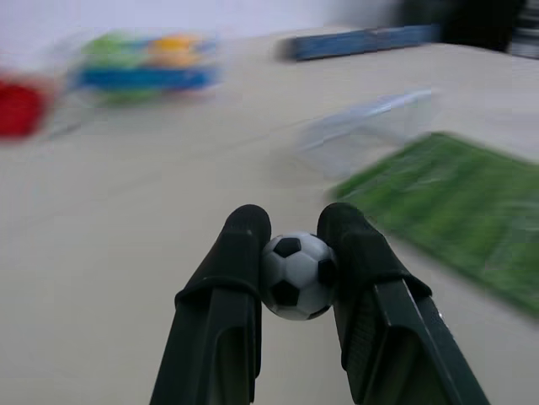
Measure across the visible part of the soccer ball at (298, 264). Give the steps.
Physical span ≈ 2.1 cm
Edge pixels: (296, 320), (300, 232)
Span in pixels = √((300 - 296)² + (320 - 232)²) = 88 px
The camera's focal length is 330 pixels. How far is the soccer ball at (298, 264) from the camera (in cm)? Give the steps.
Distance = focal length · physical span / span in pixels = 330 · 2.1 / 88 = 7.9 cm
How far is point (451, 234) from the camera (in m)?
0.234
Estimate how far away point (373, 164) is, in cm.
31.1
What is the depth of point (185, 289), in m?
0.063
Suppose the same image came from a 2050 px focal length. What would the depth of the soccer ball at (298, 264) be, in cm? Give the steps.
Distance = focal length · physical span / span in pixels = 2050 · 2.1 / 88 = 48.9 cm
